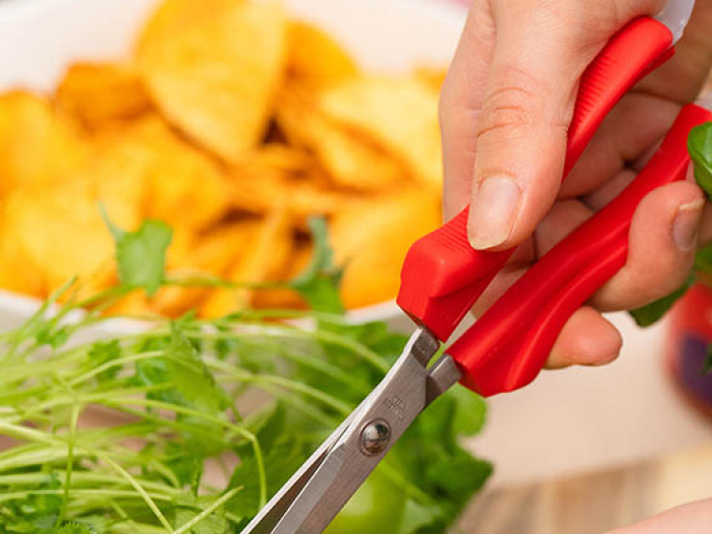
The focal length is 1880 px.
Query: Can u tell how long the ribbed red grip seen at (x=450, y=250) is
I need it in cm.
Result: 7.7
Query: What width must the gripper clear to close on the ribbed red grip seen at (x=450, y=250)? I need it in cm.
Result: 2.1
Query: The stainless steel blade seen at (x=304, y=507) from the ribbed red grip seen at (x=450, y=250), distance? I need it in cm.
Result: 5.8
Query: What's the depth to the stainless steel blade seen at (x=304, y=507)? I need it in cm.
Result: 36.1
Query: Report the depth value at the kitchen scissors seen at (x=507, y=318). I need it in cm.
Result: 39.6
